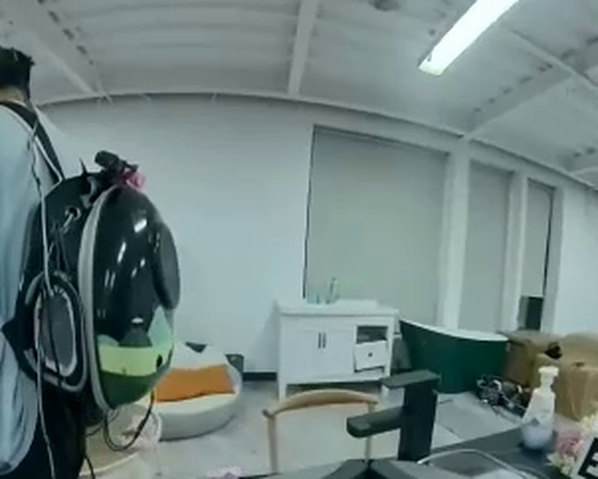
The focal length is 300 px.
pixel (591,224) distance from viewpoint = 3.252 m
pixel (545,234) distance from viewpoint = 3.343 m
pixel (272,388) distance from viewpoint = 2.491 m
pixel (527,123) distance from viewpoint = 2.686 m
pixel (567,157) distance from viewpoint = 3.044 m
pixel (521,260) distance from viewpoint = 3.086 m
